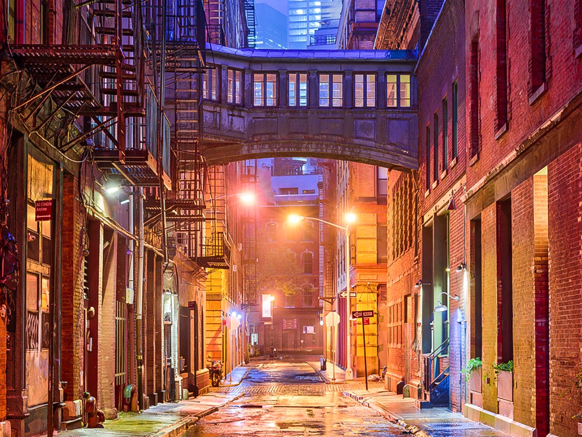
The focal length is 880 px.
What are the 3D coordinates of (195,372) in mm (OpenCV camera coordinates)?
(-3589, 5780, 33000)

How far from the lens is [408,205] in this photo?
32.5m

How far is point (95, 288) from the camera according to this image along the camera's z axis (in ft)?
61.3

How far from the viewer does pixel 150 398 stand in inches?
955

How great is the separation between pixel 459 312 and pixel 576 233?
9.65m

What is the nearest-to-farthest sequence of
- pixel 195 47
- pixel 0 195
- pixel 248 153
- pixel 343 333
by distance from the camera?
1. pixel 0 195
2. pixel 195 47
3. pixel 248 153
4. pixel 343 333

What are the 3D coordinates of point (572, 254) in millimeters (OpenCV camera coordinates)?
(4046, 519, 12594)

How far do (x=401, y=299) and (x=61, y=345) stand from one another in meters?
18.7

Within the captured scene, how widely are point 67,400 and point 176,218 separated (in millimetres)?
9746

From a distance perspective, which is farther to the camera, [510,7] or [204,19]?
[204,19]

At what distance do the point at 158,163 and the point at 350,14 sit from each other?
45047 mm

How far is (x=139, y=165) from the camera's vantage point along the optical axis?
16.9 metres

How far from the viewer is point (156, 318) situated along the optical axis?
25.6 meters

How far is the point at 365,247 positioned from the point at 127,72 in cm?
2407

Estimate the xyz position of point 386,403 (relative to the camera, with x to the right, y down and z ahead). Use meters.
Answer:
(2.84, 5.47, 25.98)

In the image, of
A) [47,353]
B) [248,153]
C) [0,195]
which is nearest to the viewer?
[0,195]

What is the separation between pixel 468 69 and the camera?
2062cm

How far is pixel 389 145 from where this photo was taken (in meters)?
30.4

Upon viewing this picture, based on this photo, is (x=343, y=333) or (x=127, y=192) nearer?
(x=127, y=192)

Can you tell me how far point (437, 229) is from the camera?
2581 cm

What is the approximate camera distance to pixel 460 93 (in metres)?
22.1

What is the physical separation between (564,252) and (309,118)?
18280mm

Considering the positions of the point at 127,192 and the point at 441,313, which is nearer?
the point at 127,192
